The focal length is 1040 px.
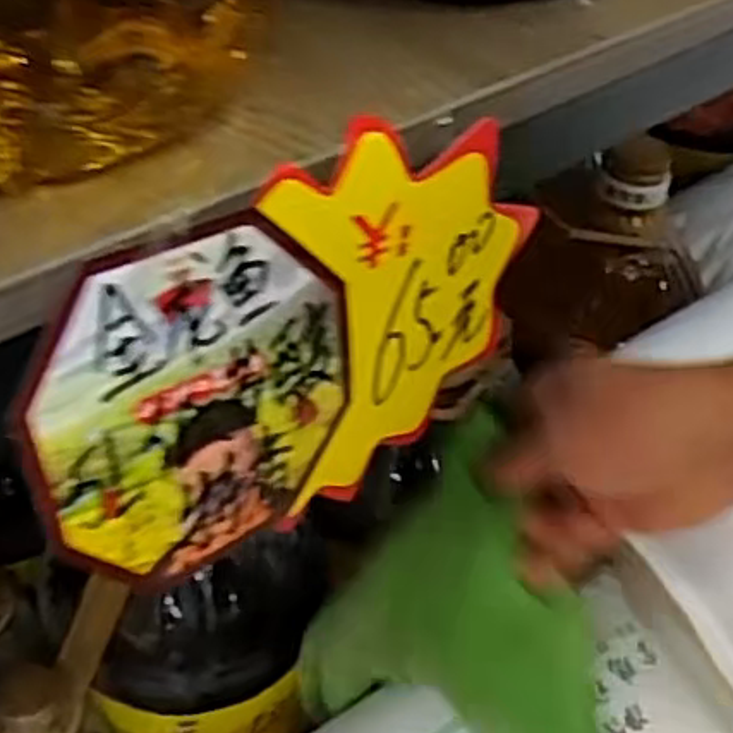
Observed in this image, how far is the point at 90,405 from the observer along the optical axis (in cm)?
24.5

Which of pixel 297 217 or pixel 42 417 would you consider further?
pixel 297 217

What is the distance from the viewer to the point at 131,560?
0.263m

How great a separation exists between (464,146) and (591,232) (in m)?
0.396

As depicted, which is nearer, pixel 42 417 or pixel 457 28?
pixel 42 417

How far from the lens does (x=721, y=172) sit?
0.840m

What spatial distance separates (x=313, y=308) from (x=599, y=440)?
14.8 cm

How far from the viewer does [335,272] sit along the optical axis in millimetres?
285

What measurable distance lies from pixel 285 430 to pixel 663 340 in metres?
0.302

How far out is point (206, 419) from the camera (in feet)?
0.878

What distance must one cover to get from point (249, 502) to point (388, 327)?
0.216 ft

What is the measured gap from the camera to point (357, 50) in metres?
0.326

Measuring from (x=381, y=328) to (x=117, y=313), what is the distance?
8.8cm

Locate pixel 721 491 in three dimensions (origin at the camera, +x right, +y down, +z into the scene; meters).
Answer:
(0.128, 0.045, 0.373)

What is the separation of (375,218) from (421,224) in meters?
0.017

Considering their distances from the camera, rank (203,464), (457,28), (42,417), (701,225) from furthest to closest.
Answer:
(701,225)
(457,28)
(203,464)
(42,417)

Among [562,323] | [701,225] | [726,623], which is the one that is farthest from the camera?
[701,225]

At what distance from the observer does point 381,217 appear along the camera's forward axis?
29.0 centimetres

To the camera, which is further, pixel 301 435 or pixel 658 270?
pixel 658 270

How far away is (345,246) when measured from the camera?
28.4 cm

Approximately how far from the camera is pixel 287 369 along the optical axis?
0.282 meters

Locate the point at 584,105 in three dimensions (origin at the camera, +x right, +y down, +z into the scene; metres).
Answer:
(0.072, -0.085, 0.347)

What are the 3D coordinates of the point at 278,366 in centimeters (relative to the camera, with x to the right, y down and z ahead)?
(-2.4, 0.0, 27.9)
